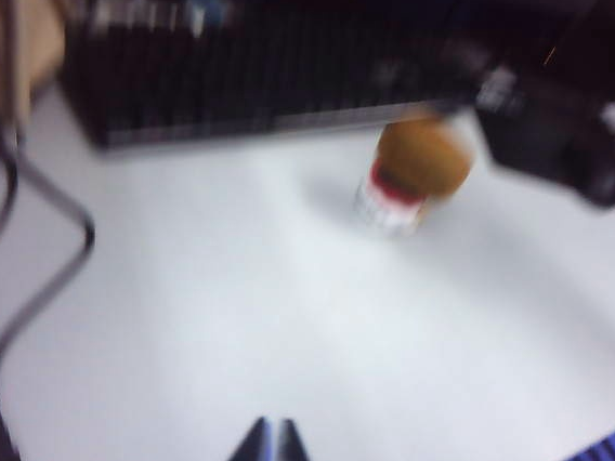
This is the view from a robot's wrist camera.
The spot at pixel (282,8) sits 21.2 in from the camera.
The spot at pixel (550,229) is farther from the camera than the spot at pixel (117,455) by 10.2 in.
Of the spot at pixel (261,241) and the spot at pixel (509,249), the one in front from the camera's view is the spot at pixel (261,241).
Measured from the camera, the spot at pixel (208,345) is 11.5 in away.
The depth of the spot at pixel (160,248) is 12.8 in.
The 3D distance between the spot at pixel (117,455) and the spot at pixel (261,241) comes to 6.5 in.
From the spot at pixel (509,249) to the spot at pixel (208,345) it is 11.8 in.
